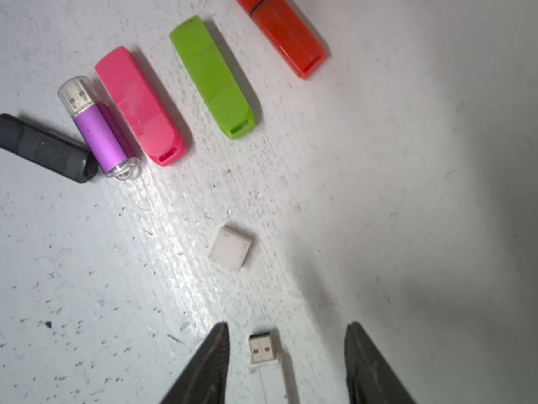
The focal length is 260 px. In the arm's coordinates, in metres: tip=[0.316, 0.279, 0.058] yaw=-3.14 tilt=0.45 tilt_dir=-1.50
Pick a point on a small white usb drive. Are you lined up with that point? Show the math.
Small white usb drive: pixel (266, 364)
Spot straight below the gripper: (290, 287)
Gap right in the picture ≈ -0.012 m
Gap up in the picture ≈ -0.038 m
Picture right, in the arm's axes = (cos(yaw), sin(yaw)) = (cos(-3.14), sin(-3.14)) = (-1.000, -0.002)
Picture up, in the arm's axes = (-sin(yaw), cos(yaw)) = (0.002, -1.000)
Move = gap right × picture right + gap up × picture up = -0.012 × (-1.000, -0.002) + (-0.038) × (0.002, -1.000) = (0.012, 0.038) m
New position = tip + move = (0.316, 0.279) + (0.012, 0.038) = (0.328, 0.317) m
Length of the move = √(0.012² + 0.038²) = 0.040 m
Lined up (within 0.02 m)? 0.040 ≥ 0.02, so no
